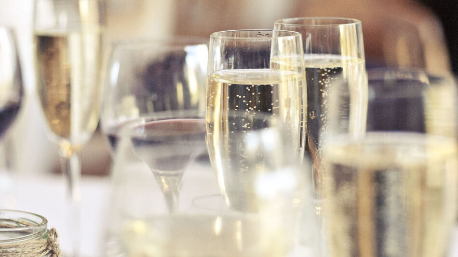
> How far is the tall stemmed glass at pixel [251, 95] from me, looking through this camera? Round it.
54 centimeters
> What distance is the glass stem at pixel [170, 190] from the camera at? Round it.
57 centimeters
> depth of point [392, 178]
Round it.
55 centimeters
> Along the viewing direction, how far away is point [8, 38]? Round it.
77 centimeters
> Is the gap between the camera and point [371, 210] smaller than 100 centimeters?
yes
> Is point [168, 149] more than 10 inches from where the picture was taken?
yes
